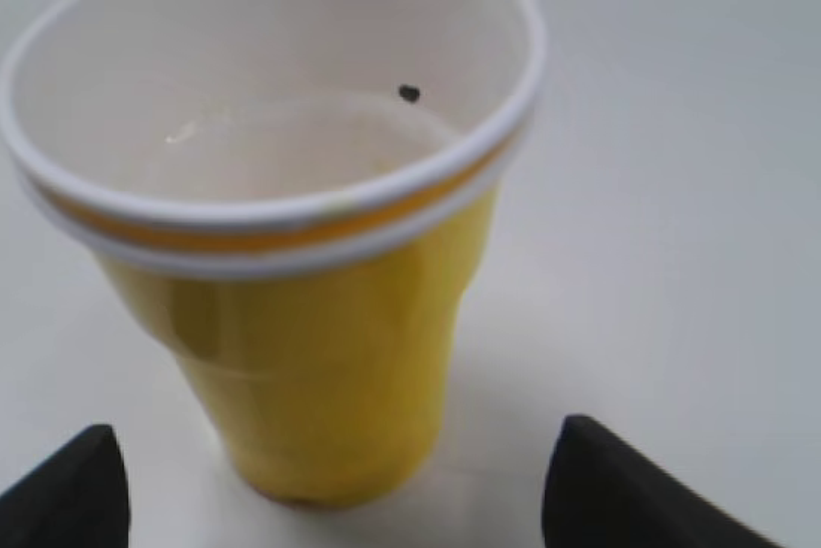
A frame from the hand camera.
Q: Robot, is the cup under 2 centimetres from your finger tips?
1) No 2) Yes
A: 1
